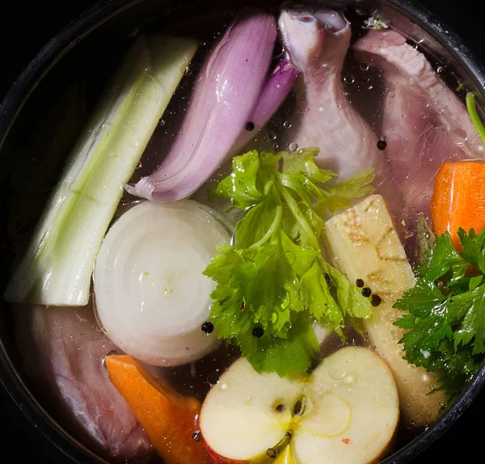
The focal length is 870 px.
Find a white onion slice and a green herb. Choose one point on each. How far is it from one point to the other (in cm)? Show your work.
White onion slice: pixel (158, 280), depth ≈ 37.4 cm
Green herb: pixel (281, 261), depth ≈ 36.3 cm
Offset in the image plane ≈ 5.3 cm
Depth offset = 37.4 − 36.3 = 1.1 cm
Straight-line distance = √(offset in the image plane² + depth offset²) = √(5.3² + 1.1²) = 5.4 cm
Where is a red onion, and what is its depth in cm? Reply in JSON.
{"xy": [221, 108], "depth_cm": 37.9}
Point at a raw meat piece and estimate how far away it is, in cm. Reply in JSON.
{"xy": [326, 93], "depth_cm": 39.0}
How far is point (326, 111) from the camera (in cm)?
39.0
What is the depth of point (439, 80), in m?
0.391
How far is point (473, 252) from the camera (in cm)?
34.9
